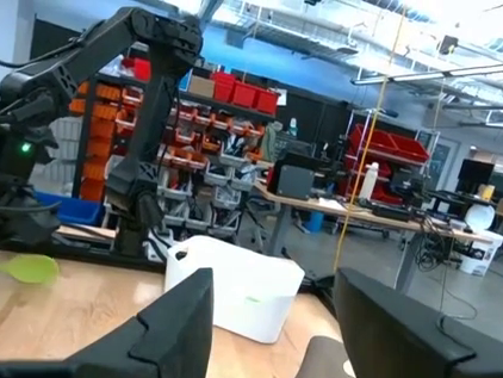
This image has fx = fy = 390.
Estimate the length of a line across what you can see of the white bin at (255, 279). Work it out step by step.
Physical size ≈ 18.5 cm
Edge pixels: (167, 261), (290, 307)
Size in pixels = √((290 − 167)² + (307 − 261)²) = 131 px
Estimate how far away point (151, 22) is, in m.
0.551
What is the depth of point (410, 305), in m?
0.079
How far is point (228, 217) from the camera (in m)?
2.404
